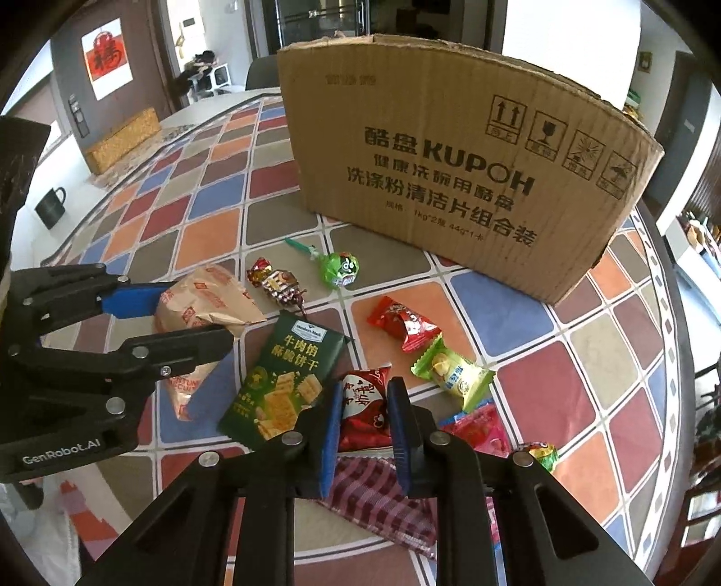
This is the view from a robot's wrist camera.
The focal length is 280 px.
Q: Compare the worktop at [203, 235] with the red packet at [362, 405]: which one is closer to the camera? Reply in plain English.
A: Pretty sure it's the red packet.
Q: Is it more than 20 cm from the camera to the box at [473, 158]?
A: No.
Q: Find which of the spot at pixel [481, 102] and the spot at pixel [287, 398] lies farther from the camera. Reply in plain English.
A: The farther one is the spot at pixel [287, 398].
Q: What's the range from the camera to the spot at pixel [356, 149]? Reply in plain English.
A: It's roughly 15.5 cm from the lens.
